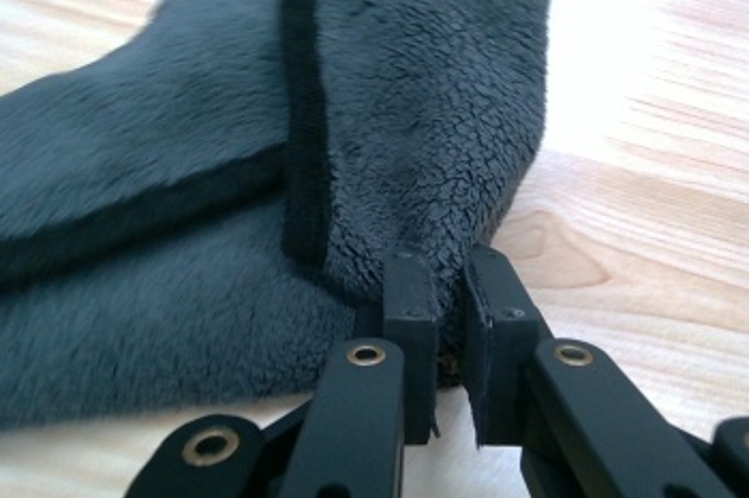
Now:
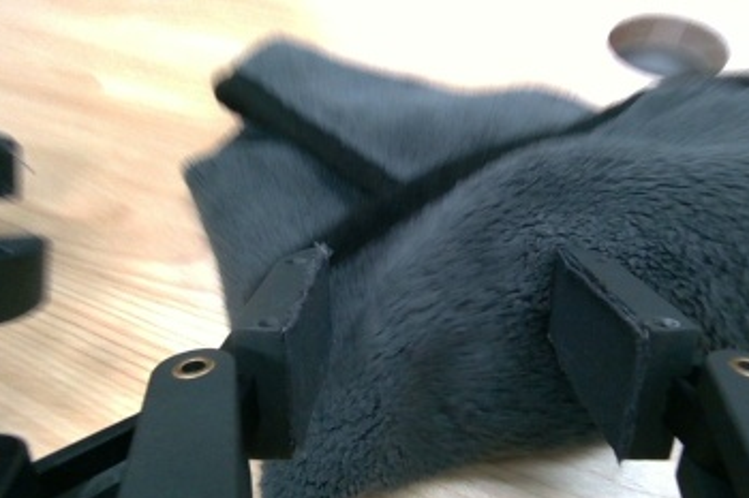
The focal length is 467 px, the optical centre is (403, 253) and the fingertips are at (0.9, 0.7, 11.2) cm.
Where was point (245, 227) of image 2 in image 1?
out of view
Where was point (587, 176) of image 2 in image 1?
[170, 180]
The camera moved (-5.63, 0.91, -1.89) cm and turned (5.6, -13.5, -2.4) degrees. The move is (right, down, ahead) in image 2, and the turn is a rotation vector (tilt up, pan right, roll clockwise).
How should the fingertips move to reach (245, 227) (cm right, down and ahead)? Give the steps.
Same point in image 1: out of view, so can't triangulate
Depth ≈ 16.1 cm
Right of the camera = (x - centre x) * depth / focal length = (245 - 403) * 16.1 / 467 = -5.4 cm
Down from the camera = (y - centre y) * depth / focal length = (227 - 253) * 16.1 / 467 = -0.9 cm
From the fingertips = (right, down, depth) - fingertips = (-5.4, -0.9, 16.1) - (0.9, 0.7, 11.2) = (-6.3, -1.6, 4.9) cm
Between the fingers? no
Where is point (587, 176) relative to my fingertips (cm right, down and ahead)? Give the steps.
Same point in image 1: (170, 180)
Lens distortion: small
Corrected for the turn = (170, 180) rotated by (-5.6, 13.5, 2.4) degrees = (299, 224)
Shift in x = 299 - 587 = -288 px
Pixels from centre = 299 - 403 = -104 px
Depth = (focal length * move right - pixels from centre * move ahead) / shift = (467 * (-5.63) - (-104) * (-1.89)) / (-288) = (-2629.21 - 196.56) / (-288) = -2825.77 / (-288) = 9.8 cm
Right of the camera = (x - centre x) * depth / focal length = (587 - 403) * 9.8 / 467 = 3.9 cm
Down from the camera = (y - centre y) * depth / focal length = (176 - 253) * 9.8 / 467 = -1.6 cm
From the fingertips = (right, down, depth) - fingertips = (3.9, -1.6, 9.8) - (0.9, 0.7, 11.2) = (3.0, -2.3, -1.4) cm
Between the fingers? no
